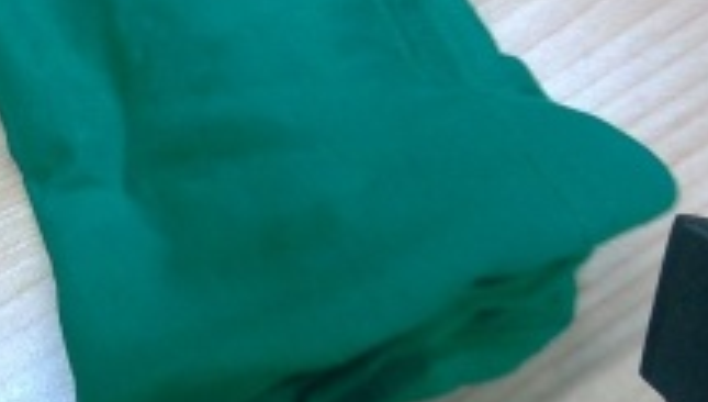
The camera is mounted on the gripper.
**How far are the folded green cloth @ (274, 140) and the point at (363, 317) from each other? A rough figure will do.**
4 cm

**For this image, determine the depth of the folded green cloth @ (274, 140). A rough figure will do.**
13 cm

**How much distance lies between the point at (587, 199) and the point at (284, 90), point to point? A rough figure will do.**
5 cm

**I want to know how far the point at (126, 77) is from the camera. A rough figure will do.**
15 cm

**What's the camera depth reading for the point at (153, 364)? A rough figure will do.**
12 cm

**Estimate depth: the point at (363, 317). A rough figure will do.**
11 cm

